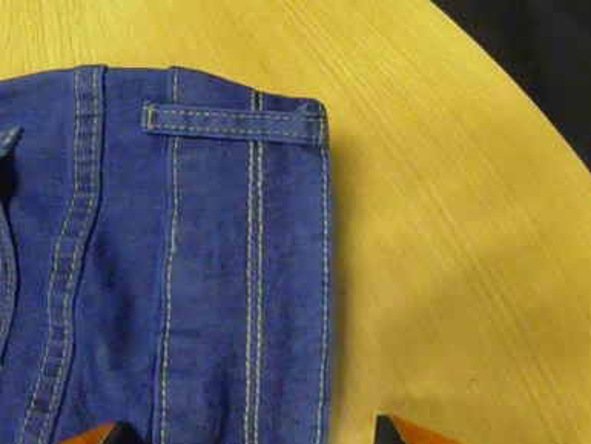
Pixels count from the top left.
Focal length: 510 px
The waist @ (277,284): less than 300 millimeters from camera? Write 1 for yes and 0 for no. 1
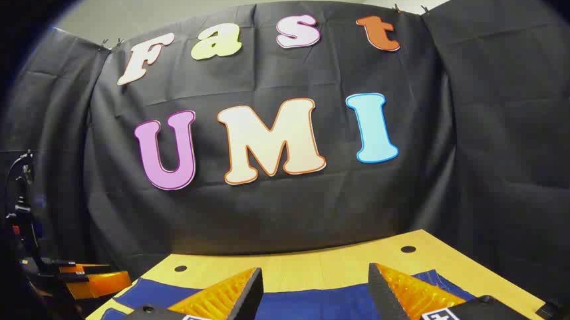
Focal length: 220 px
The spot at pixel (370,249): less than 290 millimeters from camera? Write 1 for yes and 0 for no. 0
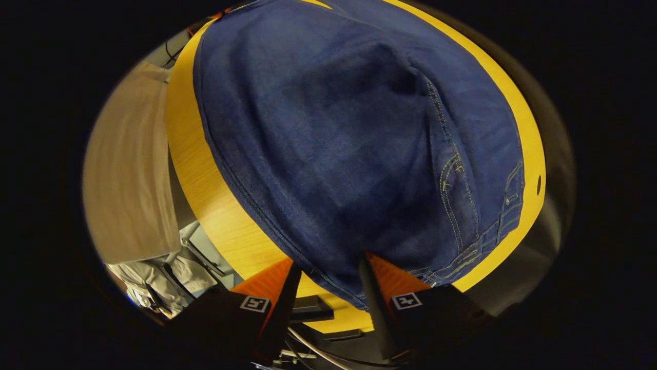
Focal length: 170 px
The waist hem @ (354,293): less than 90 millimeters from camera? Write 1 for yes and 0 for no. 0
